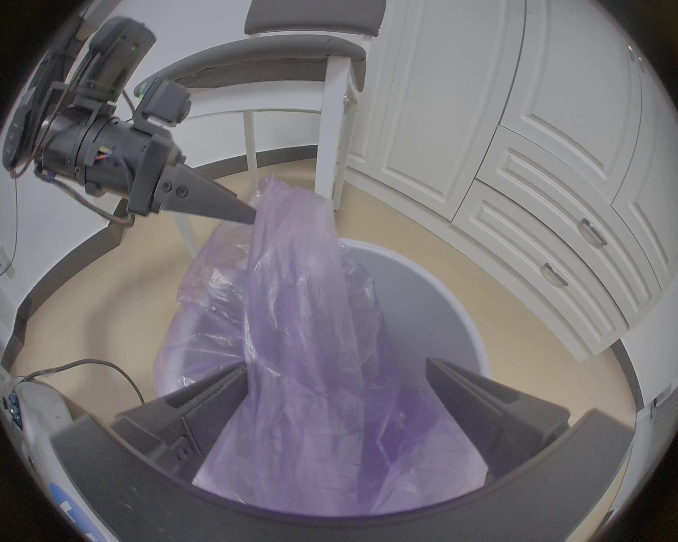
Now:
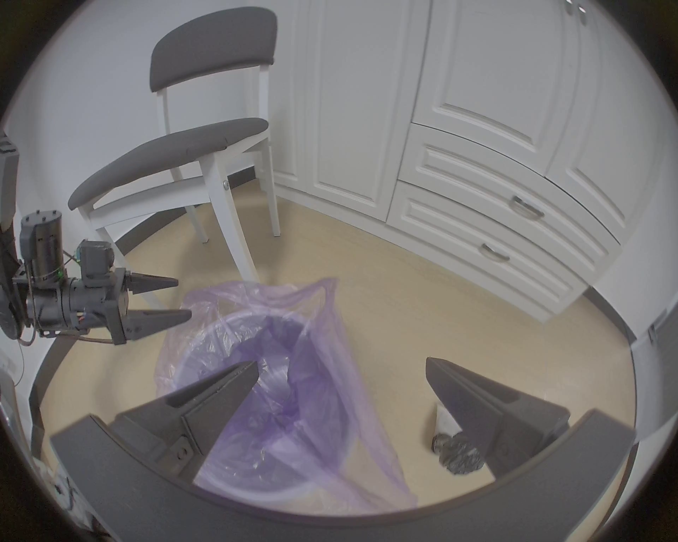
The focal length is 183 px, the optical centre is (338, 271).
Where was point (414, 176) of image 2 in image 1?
[492, 178]
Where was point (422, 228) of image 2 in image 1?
[489, 234]
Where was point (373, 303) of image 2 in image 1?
hidden
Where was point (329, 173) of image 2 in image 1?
[403, 159]
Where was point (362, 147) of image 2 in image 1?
[444, 139]
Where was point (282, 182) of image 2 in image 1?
[346, 162]
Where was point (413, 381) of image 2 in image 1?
hidden
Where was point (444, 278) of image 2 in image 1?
[499, 293]
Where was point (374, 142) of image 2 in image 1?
[458, 137]
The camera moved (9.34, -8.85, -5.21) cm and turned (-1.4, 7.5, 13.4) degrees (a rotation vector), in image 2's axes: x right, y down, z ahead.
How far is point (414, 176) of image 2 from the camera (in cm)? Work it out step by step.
Match in image 1: (492, 178)
Lens distortion: too large to triangulate
Estimated depth ~ 50.6 cm
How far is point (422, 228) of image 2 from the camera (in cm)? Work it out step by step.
Match in image 1: (489, 234)
Lens distortion: too large to triangulate
Estimated depth ~ 60.4 cm
